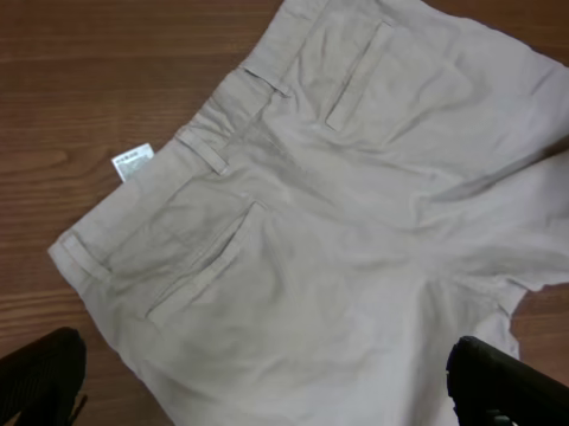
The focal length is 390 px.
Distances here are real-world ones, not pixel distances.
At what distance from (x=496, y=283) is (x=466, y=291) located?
0.035 metres

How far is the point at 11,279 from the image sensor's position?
1.041ft

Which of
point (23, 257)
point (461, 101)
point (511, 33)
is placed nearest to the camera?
point (23, 257)

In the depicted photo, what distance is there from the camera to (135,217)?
338 millimetres

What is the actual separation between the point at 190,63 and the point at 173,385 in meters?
0.302

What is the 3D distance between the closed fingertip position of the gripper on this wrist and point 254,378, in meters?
0.278

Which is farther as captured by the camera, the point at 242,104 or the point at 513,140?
the point at 513,140

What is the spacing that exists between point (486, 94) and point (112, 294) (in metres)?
0.429

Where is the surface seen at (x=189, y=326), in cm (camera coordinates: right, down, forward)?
(-8.6, 10.1, 34.0)

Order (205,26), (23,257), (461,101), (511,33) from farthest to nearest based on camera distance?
(511,33), (461,101), (205,26), (23,257)

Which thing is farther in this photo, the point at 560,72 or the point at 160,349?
the point at 560,72

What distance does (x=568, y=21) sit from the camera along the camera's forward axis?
1.596ft

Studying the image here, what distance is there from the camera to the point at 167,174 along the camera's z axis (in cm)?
34.9

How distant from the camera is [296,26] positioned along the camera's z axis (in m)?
0.407

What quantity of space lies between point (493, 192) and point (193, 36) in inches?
13.71

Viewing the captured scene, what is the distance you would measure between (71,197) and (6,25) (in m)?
0.174

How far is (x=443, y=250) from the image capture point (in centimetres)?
40.5

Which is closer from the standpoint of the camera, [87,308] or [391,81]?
[87,308]

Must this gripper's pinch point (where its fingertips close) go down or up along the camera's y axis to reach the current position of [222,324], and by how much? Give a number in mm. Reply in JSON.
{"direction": "down", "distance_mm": 67}

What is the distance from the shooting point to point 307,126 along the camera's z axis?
38.2 cm

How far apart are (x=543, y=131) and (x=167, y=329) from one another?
1.444 feet

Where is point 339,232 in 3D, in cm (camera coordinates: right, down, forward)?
(5.4, 1.9, 38.4)

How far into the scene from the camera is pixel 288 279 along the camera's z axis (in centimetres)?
36.6

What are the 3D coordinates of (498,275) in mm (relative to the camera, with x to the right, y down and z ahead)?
(223, 65, 408)

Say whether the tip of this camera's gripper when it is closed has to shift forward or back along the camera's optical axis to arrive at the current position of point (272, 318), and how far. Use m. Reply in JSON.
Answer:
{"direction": "forward", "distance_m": 0.262}

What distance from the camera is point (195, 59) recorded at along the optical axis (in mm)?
378

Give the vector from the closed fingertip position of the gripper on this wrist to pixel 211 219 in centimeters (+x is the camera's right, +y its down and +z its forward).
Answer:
(-6.3, -2.8, 26.1)
